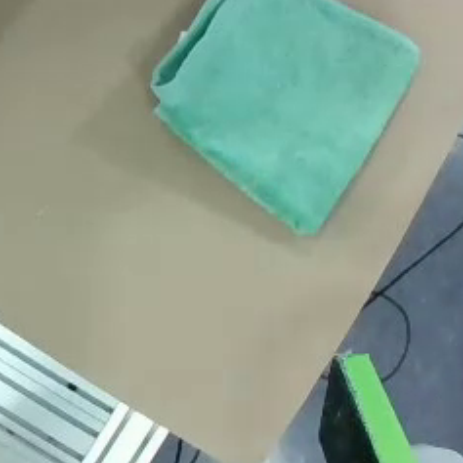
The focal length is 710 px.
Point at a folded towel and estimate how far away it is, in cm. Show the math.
Pixel: (286, 90)
Edge pixels: (190, 27), (372, 148)
Apparent size = √((372 - 190)² + (148 - 27)²) = 219 px
True size ≈ 18.0 cm
Depth = focal length · true size / apparent size = 710 · 18.0 / 219 = 58.4 cm
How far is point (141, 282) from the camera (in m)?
0.58
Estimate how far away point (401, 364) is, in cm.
144.5
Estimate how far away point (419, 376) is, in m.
1.44
